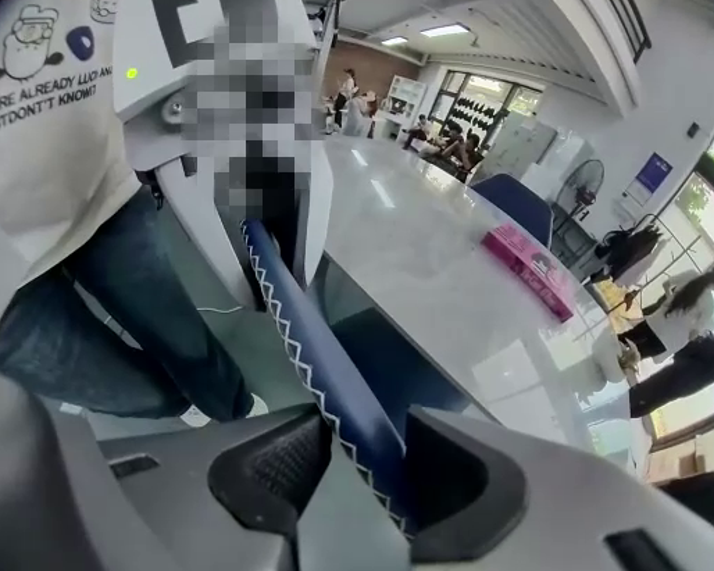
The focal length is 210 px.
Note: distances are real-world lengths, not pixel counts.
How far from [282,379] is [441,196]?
36.75 inches

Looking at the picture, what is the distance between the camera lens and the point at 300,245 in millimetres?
135

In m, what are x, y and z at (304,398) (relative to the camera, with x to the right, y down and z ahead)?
(-0.238, 0.493, 0.841)

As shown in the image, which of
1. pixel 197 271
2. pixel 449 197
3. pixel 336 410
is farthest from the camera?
pixel 197 271

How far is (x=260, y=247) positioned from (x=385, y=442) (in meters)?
0.125

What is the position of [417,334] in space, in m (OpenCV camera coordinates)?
(0.064, 0.052, 0.213)

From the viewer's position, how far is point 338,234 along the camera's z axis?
0.293 meters

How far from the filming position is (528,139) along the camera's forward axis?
213.5 cm

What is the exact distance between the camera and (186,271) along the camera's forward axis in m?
1.071

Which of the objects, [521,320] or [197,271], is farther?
[197,271]

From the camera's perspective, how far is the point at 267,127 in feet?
0.344

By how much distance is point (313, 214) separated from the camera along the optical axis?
0.135 m

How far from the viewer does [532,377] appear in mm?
205

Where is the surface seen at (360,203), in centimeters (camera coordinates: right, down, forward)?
(0.5, -14.9, 37.1)

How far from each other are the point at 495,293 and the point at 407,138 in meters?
5.637

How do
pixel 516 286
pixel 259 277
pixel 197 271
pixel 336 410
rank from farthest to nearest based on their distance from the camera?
pixel 197 271
pixel 516 286
pixel 259 277
pixel 336 410

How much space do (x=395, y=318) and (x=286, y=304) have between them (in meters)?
0.144

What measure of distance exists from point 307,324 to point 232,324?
1078 mm

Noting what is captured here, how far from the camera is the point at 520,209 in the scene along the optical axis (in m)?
0.682

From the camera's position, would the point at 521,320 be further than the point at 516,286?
No

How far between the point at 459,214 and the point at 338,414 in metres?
0.509

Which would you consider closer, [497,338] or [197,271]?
[497,338]

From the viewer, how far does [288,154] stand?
0.384 ft
